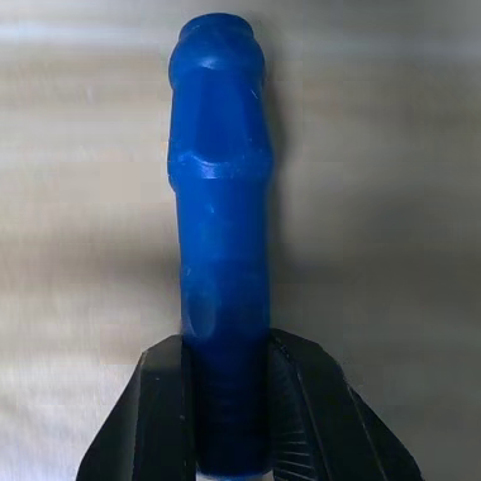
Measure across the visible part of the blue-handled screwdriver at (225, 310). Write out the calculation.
Actual size: about 1.6 cm
Edges: (182, 310), (268, 310)
Apparent size = 268 - 182 = 86 px
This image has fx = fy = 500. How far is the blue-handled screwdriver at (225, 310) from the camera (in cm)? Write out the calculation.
Distance = focal length * actual size / apparent size = 500 * 1.6 / 86 = 9.3 cm
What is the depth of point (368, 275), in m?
0.110
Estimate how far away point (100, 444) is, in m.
0.067
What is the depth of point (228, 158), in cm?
9.1
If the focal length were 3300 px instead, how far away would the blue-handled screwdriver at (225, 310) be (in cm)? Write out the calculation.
Distance = focal length * actual size / apparent size = 3300 * 1.6 / 86 = 61.4 cm
